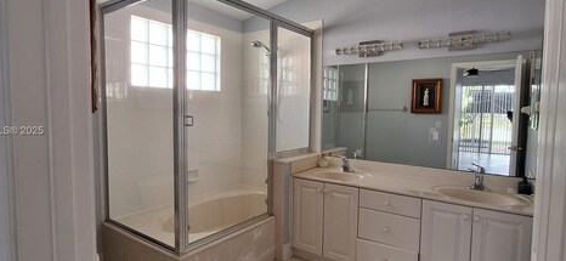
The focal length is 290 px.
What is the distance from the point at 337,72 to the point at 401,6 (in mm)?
827

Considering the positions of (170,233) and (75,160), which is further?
(170,233)

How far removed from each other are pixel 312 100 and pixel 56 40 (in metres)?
2.81

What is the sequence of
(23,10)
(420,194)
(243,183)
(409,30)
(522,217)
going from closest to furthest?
(23,10), (522,217), (420,194), (409,30), (243,183)

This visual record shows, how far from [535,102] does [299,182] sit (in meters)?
1.89

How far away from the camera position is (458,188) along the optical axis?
230cm

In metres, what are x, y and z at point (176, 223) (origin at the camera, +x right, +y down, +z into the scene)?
(-0.77, 0.68, 2.06)

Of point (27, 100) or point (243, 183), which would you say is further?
point (243, 183)

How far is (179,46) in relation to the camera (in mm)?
2037

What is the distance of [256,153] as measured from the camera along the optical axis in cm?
302

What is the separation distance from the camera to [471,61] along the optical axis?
2.39 m

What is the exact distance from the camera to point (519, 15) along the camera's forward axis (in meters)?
2.17

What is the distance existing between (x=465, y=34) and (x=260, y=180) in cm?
221

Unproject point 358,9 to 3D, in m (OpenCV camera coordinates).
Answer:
(0.74, -1.19, 2.84)

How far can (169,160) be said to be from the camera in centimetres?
223

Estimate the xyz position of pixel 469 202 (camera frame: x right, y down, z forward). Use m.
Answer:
(1.30, 0.50, 2.04)

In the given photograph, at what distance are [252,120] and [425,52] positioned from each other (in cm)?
180

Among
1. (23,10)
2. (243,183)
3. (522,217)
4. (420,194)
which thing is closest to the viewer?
(23,10)

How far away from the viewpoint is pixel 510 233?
184cm

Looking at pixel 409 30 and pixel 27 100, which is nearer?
pixel 27 100

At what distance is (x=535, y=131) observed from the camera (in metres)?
2.07

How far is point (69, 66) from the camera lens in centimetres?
47

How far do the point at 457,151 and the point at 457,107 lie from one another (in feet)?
1.22
